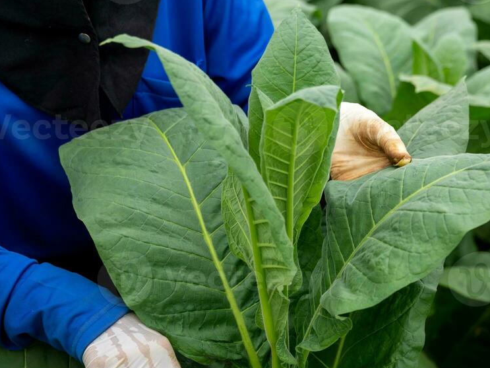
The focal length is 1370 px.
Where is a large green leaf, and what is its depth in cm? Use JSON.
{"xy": [244, 203], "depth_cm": 127.0}
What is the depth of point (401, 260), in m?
1.246
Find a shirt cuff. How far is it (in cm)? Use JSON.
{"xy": [96, 328], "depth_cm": 135.2}
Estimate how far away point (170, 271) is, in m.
1.389
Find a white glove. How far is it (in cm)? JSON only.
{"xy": [134, 363], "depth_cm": 134.6}
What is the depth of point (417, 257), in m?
1.242
